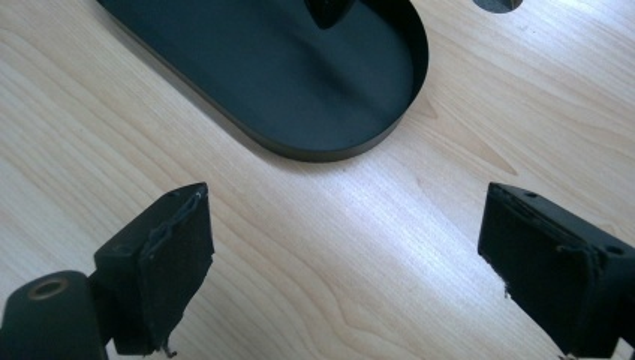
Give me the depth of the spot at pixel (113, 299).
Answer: 6.2 centimeters
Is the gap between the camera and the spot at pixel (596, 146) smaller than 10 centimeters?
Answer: no
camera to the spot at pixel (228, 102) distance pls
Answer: 24.7 centimeters
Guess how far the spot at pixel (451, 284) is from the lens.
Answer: 22.2 centimeters
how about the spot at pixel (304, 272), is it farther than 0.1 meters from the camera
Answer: yes
